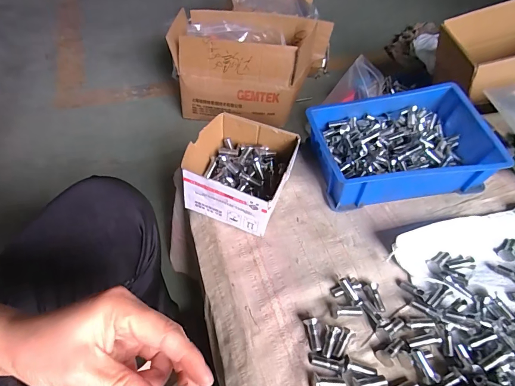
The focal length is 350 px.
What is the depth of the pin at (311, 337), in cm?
40.4
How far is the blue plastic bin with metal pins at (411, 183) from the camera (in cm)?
55.4
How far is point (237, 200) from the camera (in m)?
0.484
